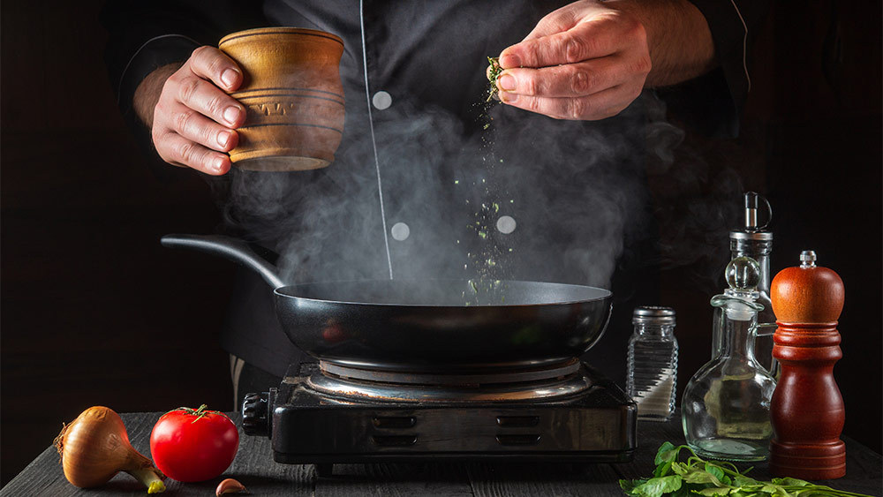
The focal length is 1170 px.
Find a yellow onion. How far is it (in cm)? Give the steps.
Location: (102, 451)
Opposite edges: (61, 430), (164, 485)
Size in pixels = sqrt((164 - 61)^2 + (485 - 430)^2) = 117 px
Real size: about 8.5 cm
Depth = focal length * real size / size in pixels = 1170 * 8.5 / 117 = 85.0 cm
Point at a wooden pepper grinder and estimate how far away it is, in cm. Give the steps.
Location: (806, 372)
Opposite edges: (806, 251), (808, 478)
Size in pixels = sqrt((808 - 806)^2 + (478 - 251)^2) = 227 px
Real size: about 16.8 cm
Depth = focal length * real size / size in pixels = 1170 * 16.8 / 227 = 86.6 cm
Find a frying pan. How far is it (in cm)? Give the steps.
Location: (426, 316)
Opposite edges: (162, 242), (599, 337)
Size in pixels = sqrt((599 - 162)^2 + (337 - 242)^2) = 447 px
Real size: about 33.0 cm
Depth = focal length * real size / size in pixels = 1170 * 33.0 / 447 = 86.4 cm
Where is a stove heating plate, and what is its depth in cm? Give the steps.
Location: (441, 419)
Opposite edges: (243, 417), (635, 419)
Size in pixels = sqrt((635 - 243)^2 + (419 - 417)^2) = 392 px
Real size: about 28.5 cm
Depth = focal length * real size / size in pixels = 1170 * 28.5 / 392 = 85.1 cm
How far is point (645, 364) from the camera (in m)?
1.093
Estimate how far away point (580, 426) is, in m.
0.851
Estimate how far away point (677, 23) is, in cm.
123.3
